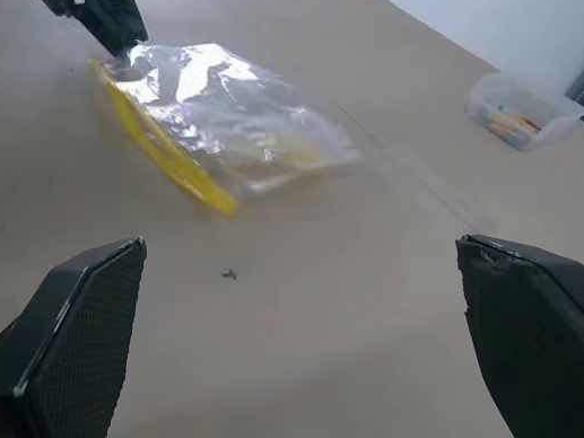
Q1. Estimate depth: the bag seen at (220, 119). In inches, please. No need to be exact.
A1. From the lens, the bag seen at (220, 119) is about 13 inches away.

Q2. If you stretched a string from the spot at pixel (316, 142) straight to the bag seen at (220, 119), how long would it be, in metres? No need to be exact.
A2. Measured point to point, the spot at pixel (316, 142) and the bag seen at (220, 119) are 0.08 metres apart.

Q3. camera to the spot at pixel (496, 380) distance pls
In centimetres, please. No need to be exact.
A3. Seen from the camera, the spot at pixel (496, 380) lies at a depth of 9 centimetres.

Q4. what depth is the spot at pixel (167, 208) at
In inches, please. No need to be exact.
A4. The z-distance from the camera to the spot at pixel (167, 208) is 10 inches.

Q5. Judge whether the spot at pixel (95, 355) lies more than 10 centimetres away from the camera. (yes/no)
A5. no

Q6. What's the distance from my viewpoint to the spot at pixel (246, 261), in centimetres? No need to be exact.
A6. Looking through the camera, the spot at pixel (246, 261) is about 25 centimetres away.

